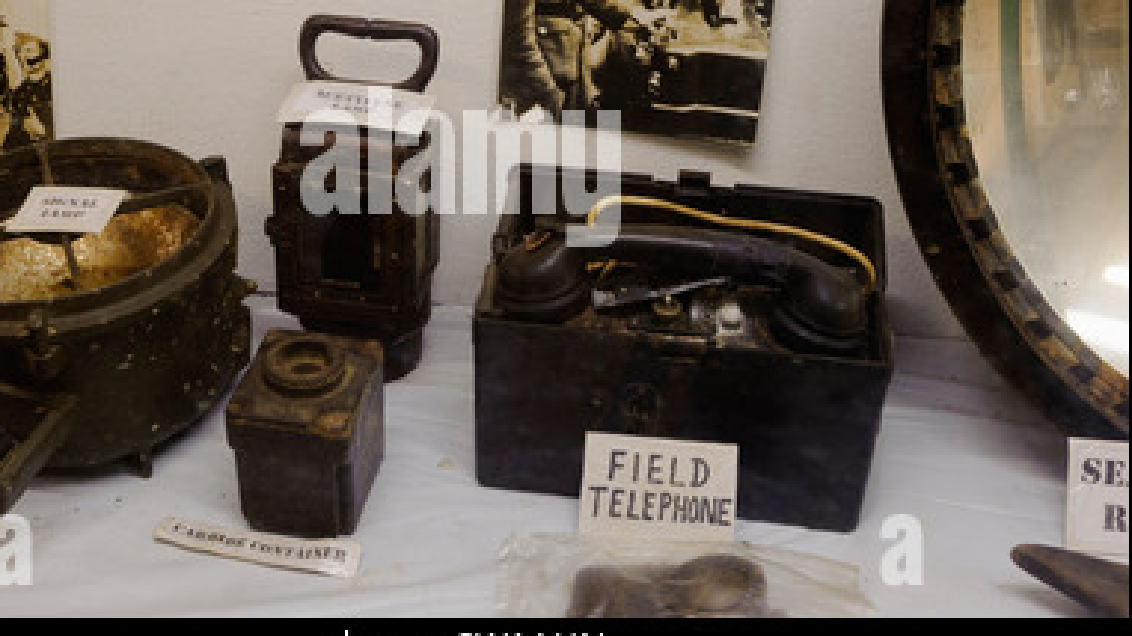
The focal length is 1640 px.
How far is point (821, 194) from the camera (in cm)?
115.4
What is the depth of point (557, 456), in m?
1.06
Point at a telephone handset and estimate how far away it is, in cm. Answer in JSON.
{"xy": [687, 265], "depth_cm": 103.4}
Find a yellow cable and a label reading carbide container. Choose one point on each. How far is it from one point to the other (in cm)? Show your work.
Yellow cable: at (738, 224), depth ~ 112.2 cm
Label reading carbide container: at (265, 548), depth ~ 102.8 cm
Offset in the image plane ~ 37.1 cm
Depth offset = 112.2 - 102.8 = 9.4 cm
Straight-line distance = sqrt(offset in the image plane**2 + depth offset**2) = sqrt(37.1**2 + 9.4**2) = 38.3 cm
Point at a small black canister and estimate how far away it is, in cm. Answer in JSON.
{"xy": [307, 432], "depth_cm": 99.7}
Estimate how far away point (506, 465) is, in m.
1.07
